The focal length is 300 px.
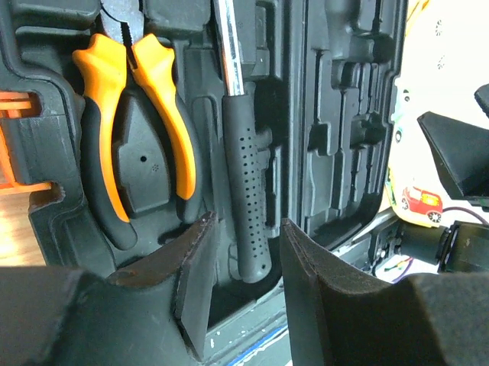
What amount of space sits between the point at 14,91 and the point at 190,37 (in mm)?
82

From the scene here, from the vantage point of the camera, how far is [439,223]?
44.2 centimetres

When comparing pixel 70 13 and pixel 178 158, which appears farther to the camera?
pixel 178 158

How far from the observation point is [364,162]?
286mm

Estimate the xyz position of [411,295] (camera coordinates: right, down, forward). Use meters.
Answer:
(0.019, 0.013, 0.034)

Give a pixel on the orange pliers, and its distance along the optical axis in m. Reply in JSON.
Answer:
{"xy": [171, 122], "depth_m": 0.141}

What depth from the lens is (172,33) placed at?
0.135 meters

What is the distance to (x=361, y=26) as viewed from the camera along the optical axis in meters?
0.232

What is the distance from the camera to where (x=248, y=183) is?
0.541 ft

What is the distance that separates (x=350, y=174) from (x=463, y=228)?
0.245 metres

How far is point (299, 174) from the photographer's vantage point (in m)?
0.211

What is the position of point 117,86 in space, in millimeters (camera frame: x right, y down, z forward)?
(-53, -40, 119)

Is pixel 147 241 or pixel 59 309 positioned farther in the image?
pixel 147 241

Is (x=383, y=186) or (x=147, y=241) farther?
(x=383, y=186)

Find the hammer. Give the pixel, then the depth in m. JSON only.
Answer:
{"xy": [246, 191], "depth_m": 0.165}

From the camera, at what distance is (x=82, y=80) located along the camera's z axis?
0.123 meters

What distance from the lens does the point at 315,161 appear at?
24.9 cm

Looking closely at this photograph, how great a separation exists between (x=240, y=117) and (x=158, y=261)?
9.0 centimetres

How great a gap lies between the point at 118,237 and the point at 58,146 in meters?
0.050
